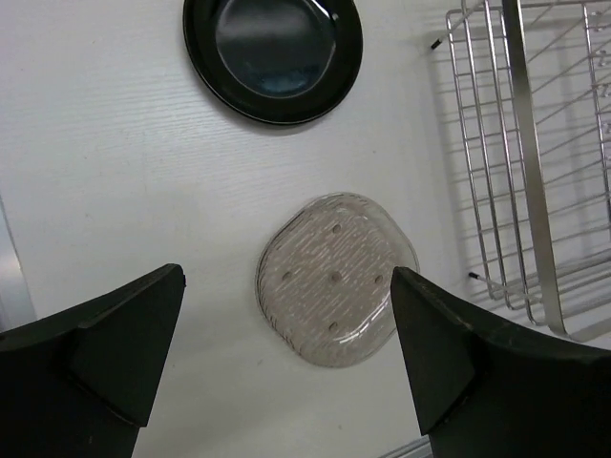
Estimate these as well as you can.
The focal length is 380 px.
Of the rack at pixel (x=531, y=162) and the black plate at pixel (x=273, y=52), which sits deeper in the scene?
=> The black plate.
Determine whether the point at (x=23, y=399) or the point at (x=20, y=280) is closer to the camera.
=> The point at (x=23, y=399).
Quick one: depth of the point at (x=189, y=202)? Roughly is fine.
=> 0.31 meters.
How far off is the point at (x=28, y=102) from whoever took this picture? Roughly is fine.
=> 0.27 meters.
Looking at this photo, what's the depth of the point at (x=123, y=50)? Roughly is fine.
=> 0.29 meters.
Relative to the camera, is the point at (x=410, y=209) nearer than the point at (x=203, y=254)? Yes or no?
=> No.
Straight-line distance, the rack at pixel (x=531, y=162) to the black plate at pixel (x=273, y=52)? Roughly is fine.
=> 0.22 meters.
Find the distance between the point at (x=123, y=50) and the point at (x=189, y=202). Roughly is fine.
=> 0.13 meters.
